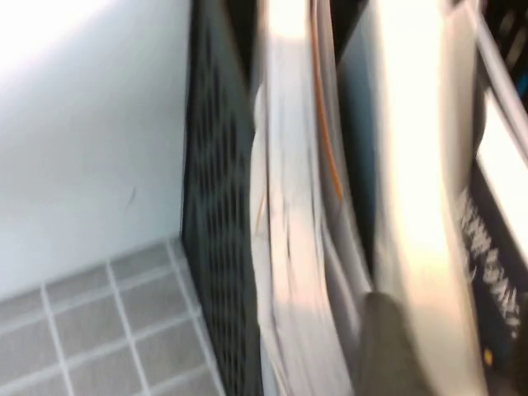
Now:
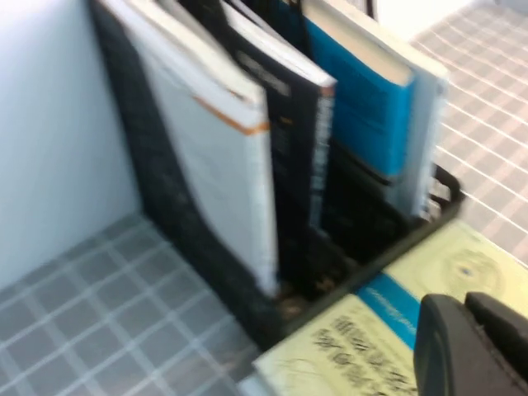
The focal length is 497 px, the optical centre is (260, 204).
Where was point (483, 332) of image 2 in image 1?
on the gripper
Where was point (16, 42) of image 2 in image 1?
[16, 27]
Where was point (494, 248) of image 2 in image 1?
out of view
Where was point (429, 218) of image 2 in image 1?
out of view
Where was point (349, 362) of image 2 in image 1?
out of view
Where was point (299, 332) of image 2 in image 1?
out of view
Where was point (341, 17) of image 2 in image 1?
out of view
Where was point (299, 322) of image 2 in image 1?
out of view
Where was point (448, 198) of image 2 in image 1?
out of view
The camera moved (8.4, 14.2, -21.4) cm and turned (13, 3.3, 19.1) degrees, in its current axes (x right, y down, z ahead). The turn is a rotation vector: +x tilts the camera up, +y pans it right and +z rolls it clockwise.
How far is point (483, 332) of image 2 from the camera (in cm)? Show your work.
Same point in image 1: it moves with the camera, so can't triangulate
Depth by eye ~ 9.1 cm
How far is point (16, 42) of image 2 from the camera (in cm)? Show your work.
Same point in image 1: (16, 27)
Lens distortion: small
Without the rotation = (16, 27) rotated by (-13, -3.3, -19.1) degrees = (-37, 233)
Shift in y = 233 - 42 = 191 px
Pixels from centre = 233 - 204 = 29 px
Depth = (focal length * move down - pixels from centre * move ahead) / shift = (497 * 14.2 - 29 * (-21.4)) / 191 = (7057.4 - (-620.6)) / 191 = 7678 / 191 = 40.2 cm
